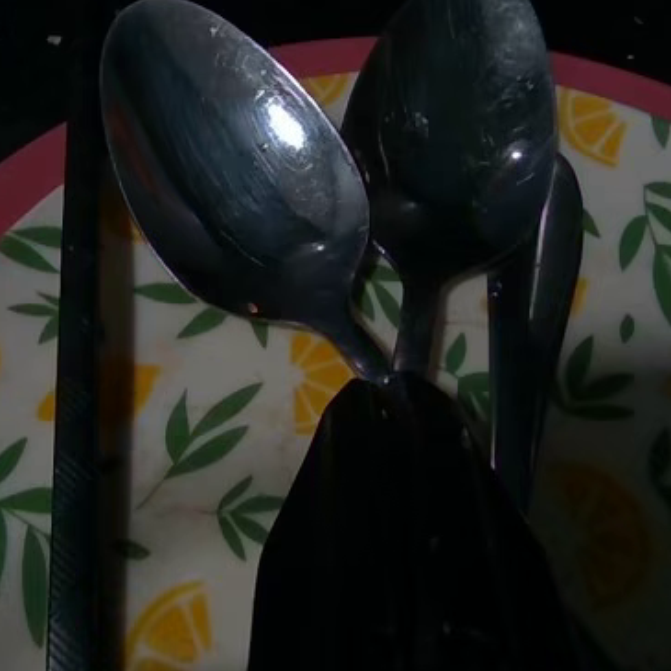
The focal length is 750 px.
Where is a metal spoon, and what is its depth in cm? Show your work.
Location: (239, 179)
Edges: (160, 258), (336, 135)
Apparent size = sqrt((336 - 160)^2 + (258 - 135)^2) = 215 px
Physical size ≈ 3.5 cm
Distance = focal length * physical size / apparent size = 750 * 3.5 / 215 = 12.2 cm
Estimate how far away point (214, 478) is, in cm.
12.0
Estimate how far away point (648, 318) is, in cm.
14.0
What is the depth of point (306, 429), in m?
0.124
